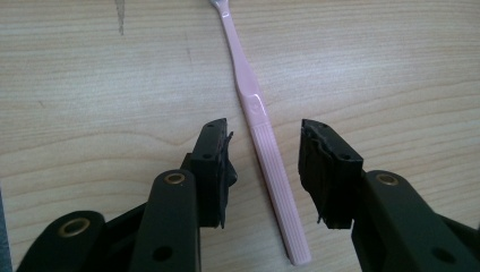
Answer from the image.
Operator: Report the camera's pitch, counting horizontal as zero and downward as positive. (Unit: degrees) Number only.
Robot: 82
